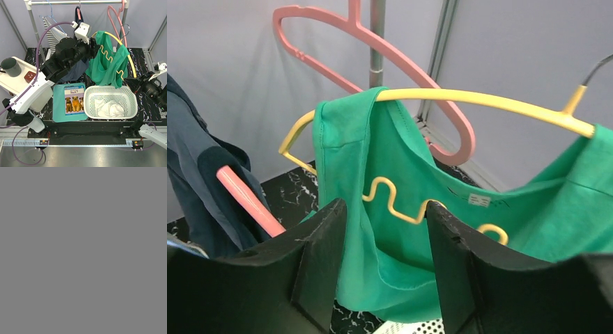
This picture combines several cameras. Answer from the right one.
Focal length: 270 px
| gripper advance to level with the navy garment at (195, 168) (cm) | 5.2 |
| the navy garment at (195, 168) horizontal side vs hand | left |
